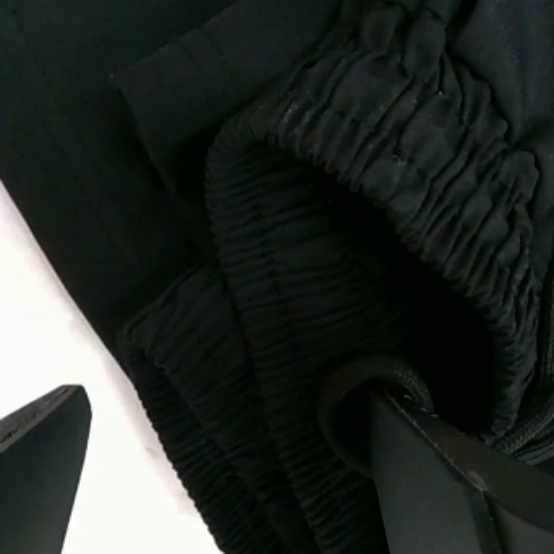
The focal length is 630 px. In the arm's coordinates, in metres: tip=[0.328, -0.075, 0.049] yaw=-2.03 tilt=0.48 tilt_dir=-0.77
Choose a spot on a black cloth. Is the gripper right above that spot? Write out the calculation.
Black cloth: at (290, 156)
Going straight down, the gripper lands at: (219, 385)
Gap right in the image ≈ 0.017 m
Gap up in the image ≈ 0.054 m
Image right, in the arm's axes = (cos(yaw), sin(yaw)) = (cos(-2.03), sin(-2.03)) = (-0.443, -0.896)
Image up, in the arm's axes = (-sin(yaw), cos(yaw)) = (0.896, -0.443)
Move = gap right × image right + gap up × image up = 0.017 × (-0.443, -0.896) + 0.054 × (0.896, -0.443) = (0.041, -0.039) m
Goal = tip + move = (0.328, -0.075) + (0.041, -0.039) = (0.369, -0.114) m
Distance to move = √(0.041² + (-0.039)²) = 0.057 m
Lined up (within 0.02 m)? 0.057 ≥ 0.02, so no
